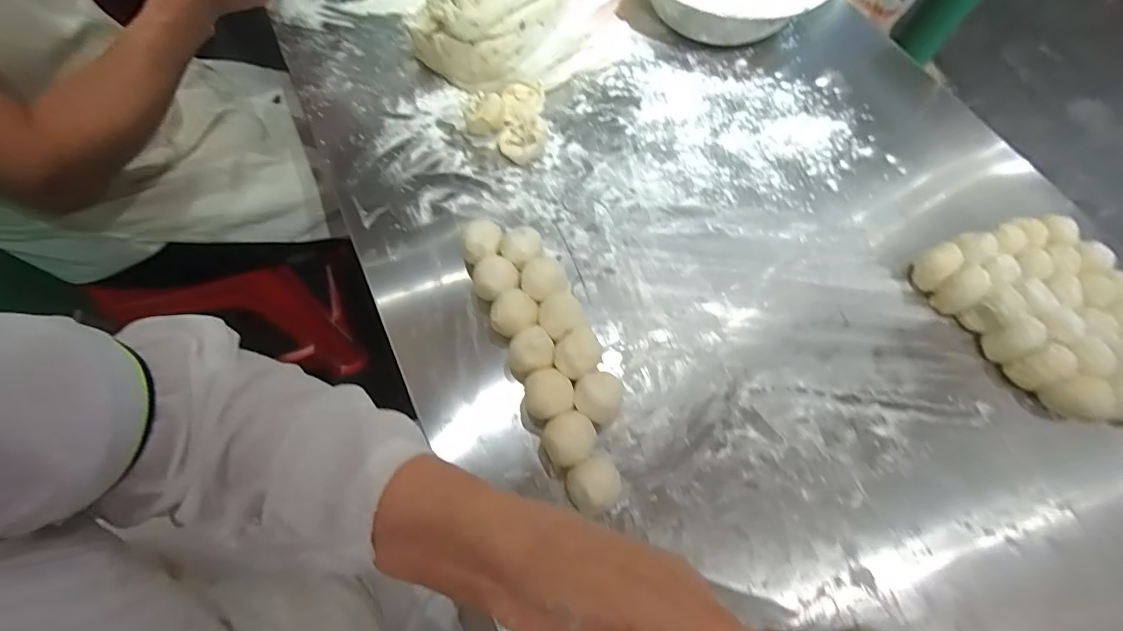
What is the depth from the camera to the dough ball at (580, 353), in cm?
43.7
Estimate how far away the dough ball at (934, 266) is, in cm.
50.7
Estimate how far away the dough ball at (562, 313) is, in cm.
45.9
